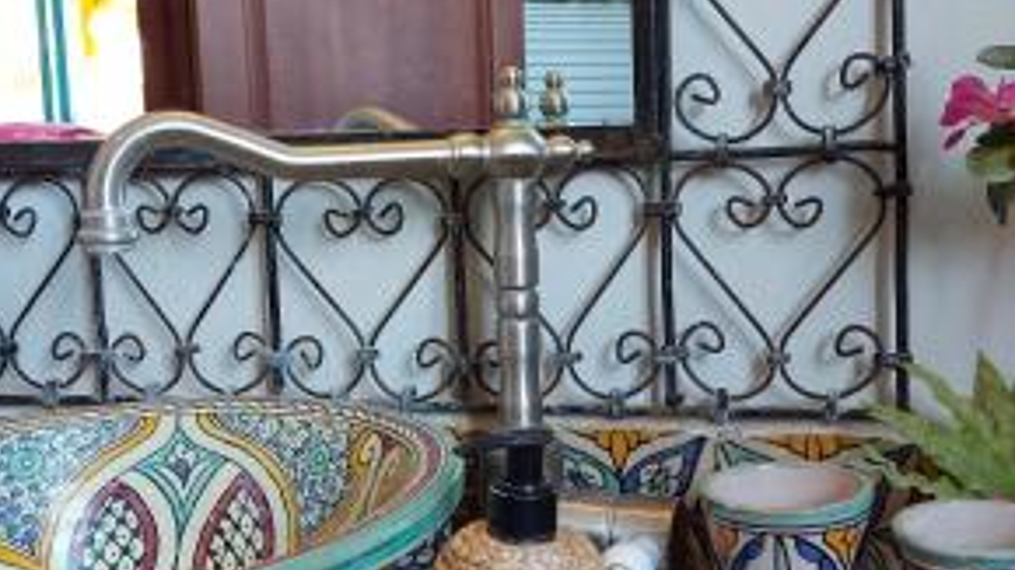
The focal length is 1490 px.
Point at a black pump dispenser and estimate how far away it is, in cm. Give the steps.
Position in the image: (516, 484)
Edge pixels: (505, 431), (530, 540)
Span in the image = sqrt((530 - 505)^2 + (540 - 431)^2) = 112 px
True span ≈ 4.4 cm
Distance = focal length * true span / span in the image = 1490 * 4.4 / 112 = 58.5 cm
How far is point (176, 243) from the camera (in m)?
0.843
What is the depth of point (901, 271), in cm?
75.0
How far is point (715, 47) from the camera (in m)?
0.764
